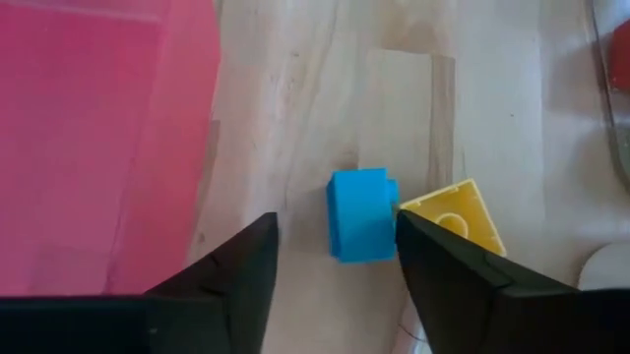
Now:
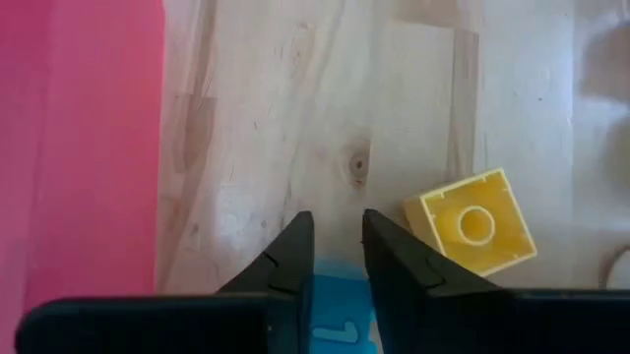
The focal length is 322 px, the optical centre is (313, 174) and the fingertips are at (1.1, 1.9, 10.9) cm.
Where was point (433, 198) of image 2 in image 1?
[411, 206]
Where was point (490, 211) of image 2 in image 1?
[463, 217]
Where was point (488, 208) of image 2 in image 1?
[461, 215]
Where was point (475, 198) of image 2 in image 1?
[449, 205]
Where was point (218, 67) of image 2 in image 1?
[218, 93]
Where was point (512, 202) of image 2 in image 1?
[482, 208]
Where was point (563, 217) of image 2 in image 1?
[536, 222]
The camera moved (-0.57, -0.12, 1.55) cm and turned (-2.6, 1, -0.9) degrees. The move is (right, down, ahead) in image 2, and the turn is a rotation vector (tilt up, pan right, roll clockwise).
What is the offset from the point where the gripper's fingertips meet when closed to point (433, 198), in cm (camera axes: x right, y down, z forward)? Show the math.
Match in image 1: (411, 206)
Lens distortion: small
Without the rotation = (411, 206) rotated by (2.6, -1, 0.9) degrees = (404, 193)
Shift in x = 404 - 433 = -29 px
Pixels from centre = 404 - 313 = 91 px
Depth = (focal length * move right - pixels from centre * move ahead) / shift = (322 * (-0.57) - 91 * 1.55) / (-29) = (-183.54 - 141.05) / (-29) = -324.59 / (-29) = 11.2 cm
Right of the camera = (x - centre x) * depth / focal length = (433 - 313) * 11.2 / 322 = 4.2 cm
Down from the camera = (y - centre y) * depth / focal length = (198 - 174) * 11.2 / 322 = 0.8 cm
From the fingertips = (right, down, depth) - fingertips = (4.2, 0.8, 11.2) - (1.1, 1.9, 10.9) = (3.1, -1.1, 0.3) cm
If I closed now, would that point be between the fingertips? maybe
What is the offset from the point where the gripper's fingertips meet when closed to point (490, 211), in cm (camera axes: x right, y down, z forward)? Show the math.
Match in image 1: (463, 217)
Lens distortion: small
Without the rotation = (463, 217) rotated by (2.6, -1, 0.9) degrees = (455, 204)
Shift in x = 455 - 490 = -35 px
Pixels from centre = 455 - 313 = 142 px
Depth = (focal length * move right - pixels from centre * move ahead) / shift = (322 * (-0.57) - 142 * 1.55) / (-35) = (-183.54 - 220.1) / (-35) = -403.64 / (-35) = 11.5 cm
Right of the camera = (x - centre x) * depth / focal length = (490 - 313) * 11.5 / 322 = 6.3 cm
Down from the camera = (y - centre y) * depth / focal length = (211 - 174) * 11.5 / 322 = 1.3 cm
From the fingertips = (right, down, depth) - fingertips = (6.3, 1.3, 11.5) - (1.1, 1.9, 10.9) = (5.2, -0.6, 0.6) cm
If I closed now, would that point be between the fingertips? no
